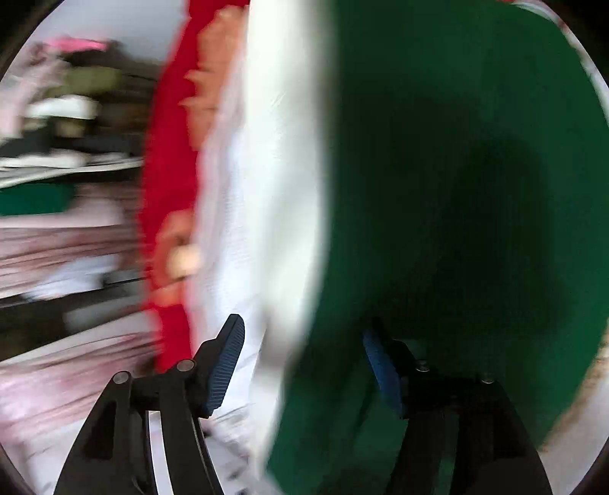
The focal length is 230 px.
> Check which of the surface at (226, 73) and the surface at (341, 141) is farther from the camera.
the surface at (226, 73)
> Who's closer to the camera, the surface at (421, 192) or the surface at (318, 305)?
the surface at (421, 192)
> For this image, is the camera closer to the surface at (390, 170) or not, when compared with the surface at (298, 168)?
yes
> At what distance from the camera does the surface at (233, 89) appear? Round it.
roughly 16 cm
